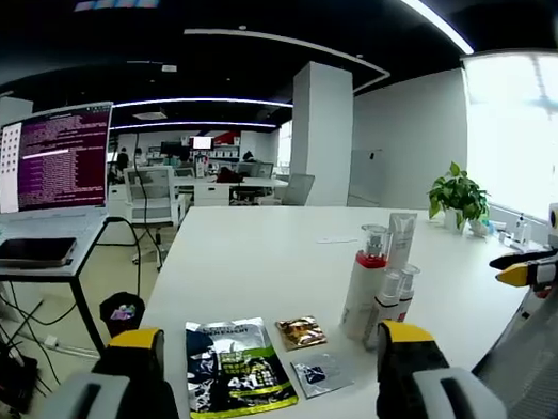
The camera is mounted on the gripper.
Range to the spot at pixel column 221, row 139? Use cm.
515.8
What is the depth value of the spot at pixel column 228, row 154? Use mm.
5184
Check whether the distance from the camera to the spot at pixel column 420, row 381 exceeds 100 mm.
No
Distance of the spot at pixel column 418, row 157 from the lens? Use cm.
268.0
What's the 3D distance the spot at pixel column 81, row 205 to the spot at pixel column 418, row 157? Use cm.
342.5
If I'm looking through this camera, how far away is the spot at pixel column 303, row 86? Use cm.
315.0
